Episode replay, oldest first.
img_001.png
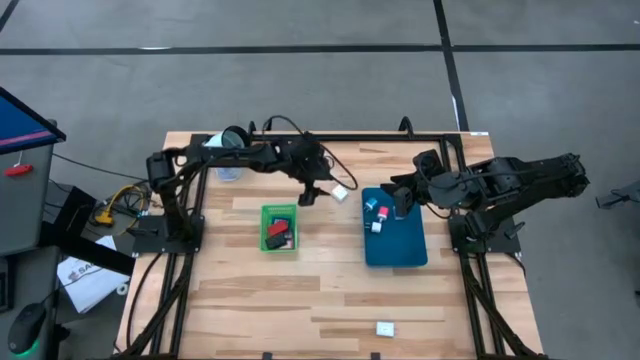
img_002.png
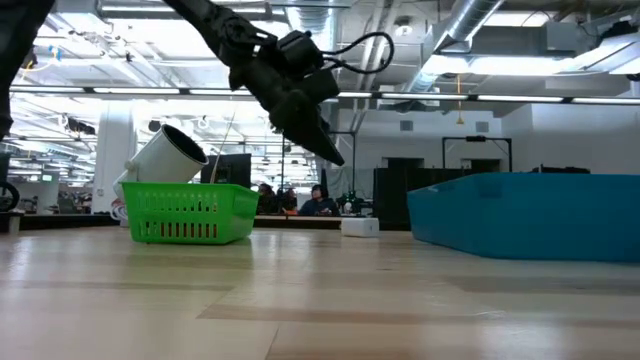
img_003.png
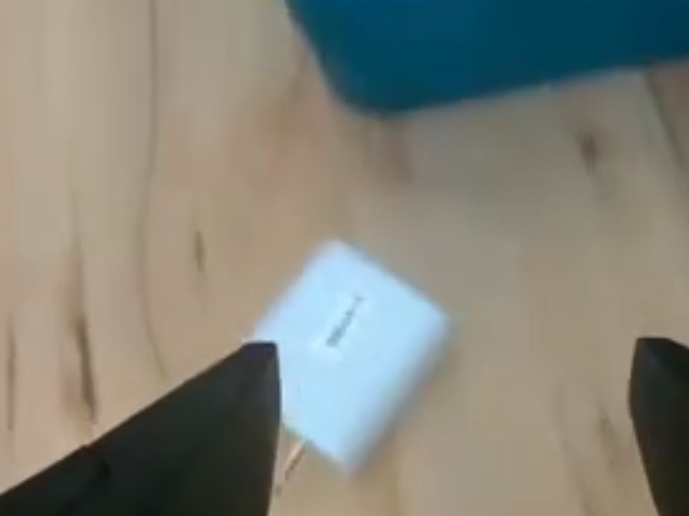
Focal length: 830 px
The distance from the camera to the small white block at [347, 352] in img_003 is 20.7 cm.
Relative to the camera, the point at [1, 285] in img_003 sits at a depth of 25.8 cm.
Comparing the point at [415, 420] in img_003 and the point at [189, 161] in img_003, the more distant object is the point at [189, 161] in img_003.
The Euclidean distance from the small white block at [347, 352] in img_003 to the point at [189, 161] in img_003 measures 9.6 cm.
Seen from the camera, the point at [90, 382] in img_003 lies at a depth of 24.2 cm.
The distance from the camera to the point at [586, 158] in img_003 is 24.9 cm.
